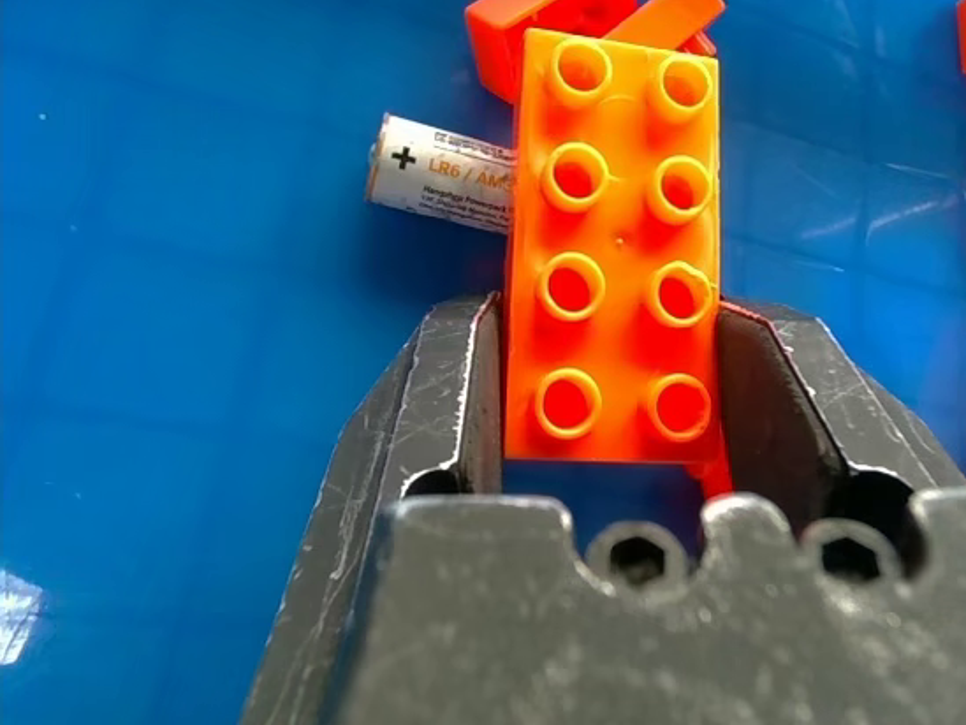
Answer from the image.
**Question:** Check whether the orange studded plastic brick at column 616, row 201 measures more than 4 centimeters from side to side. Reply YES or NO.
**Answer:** NO

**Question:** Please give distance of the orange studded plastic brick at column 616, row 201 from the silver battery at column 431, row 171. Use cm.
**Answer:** 3.2 centimeters

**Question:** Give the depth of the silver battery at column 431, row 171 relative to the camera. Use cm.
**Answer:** 11.0 centimeters

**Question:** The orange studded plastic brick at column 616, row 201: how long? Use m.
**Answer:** 0.058 meters

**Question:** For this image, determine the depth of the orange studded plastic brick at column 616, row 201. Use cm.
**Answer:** 9.5 centimeters

